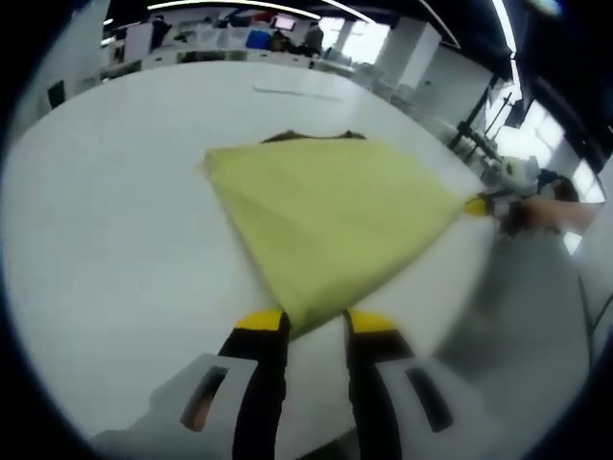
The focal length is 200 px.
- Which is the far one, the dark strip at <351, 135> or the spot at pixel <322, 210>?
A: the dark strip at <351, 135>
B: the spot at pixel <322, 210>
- A
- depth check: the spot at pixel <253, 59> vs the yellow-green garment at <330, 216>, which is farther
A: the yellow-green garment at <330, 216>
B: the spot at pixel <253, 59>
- B
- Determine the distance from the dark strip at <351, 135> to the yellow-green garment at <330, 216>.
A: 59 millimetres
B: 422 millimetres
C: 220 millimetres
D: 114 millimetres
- C
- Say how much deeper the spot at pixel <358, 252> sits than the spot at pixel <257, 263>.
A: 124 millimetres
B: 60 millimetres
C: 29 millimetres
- C
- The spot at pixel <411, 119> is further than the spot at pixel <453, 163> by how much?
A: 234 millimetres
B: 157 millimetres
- A
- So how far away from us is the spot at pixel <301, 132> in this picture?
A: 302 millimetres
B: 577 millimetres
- A
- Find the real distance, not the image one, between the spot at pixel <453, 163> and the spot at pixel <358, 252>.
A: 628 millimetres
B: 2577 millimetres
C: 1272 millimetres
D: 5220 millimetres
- A
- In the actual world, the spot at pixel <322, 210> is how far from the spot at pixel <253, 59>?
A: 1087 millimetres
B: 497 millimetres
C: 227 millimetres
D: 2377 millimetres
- D
